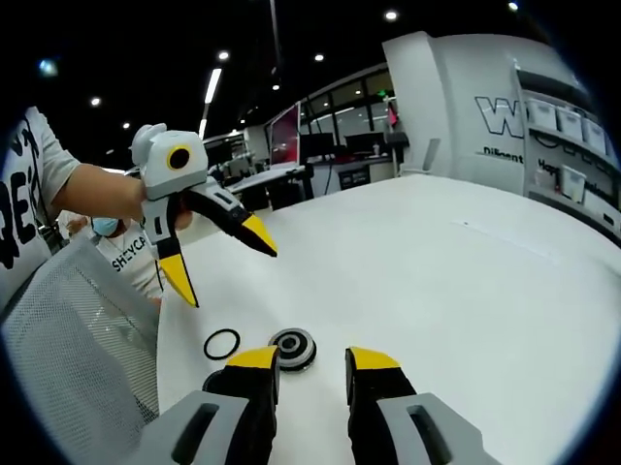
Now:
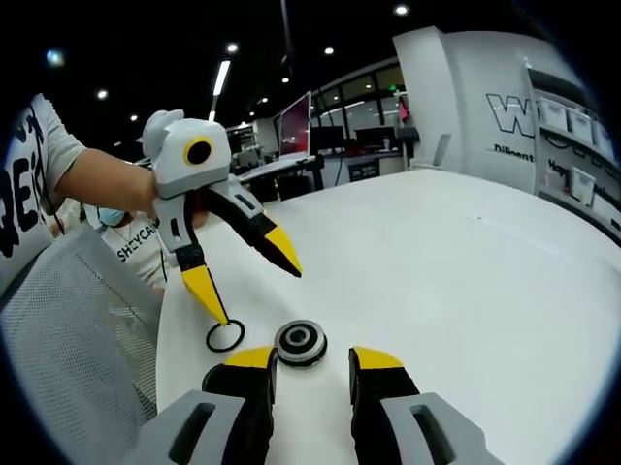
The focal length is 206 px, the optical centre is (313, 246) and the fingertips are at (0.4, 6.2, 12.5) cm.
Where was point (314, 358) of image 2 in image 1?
[305, 363]
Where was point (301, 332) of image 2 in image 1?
[292, 340]
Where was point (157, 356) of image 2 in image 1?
[157, 363]
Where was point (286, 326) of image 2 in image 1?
[278, 334]
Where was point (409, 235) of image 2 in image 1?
[397, 243]
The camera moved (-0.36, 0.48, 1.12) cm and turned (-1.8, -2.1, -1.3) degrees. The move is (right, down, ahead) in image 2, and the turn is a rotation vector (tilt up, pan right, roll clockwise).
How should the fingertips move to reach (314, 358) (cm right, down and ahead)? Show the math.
Same point in image 1: (305, 363)
Lens distortion: too large to triangulate
Estimated depth ~ 13.6 cm
Right of the camera ~ 0.1 cm
Down from the camera ~ 8.3 cm
Offset = (right, down, depth) - fingertips = (0.1, 8.3, 13.6) - (0.4, 6.2, 12.5) = (-0.3, 2.1, 1.1) cm
Would the fingertips close on that exact spot? no
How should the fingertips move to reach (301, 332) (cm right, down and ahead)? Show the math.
Same point in image 1: (292, 340)
Lens distortion: small
Corrected for the turn = (292, 340) rotated by (1.8, 2.1, 1.3) degrees = (298, 332)
Shift in x = 298 - 301 = -3 px, too small to triangulate
Estimated depth ~ 15.4 cm
Right of the camera ~ -0.9 cm
Down from the camera ~ 6.9 cm
Offset = (right, down, depth) - fingertips = (-0.9, 6.9, 15.4) - (0.4, 6.2, 12.5) = (-1.3, 0.7, 2.9) cm
Would the fingertips close on that exact spot? no
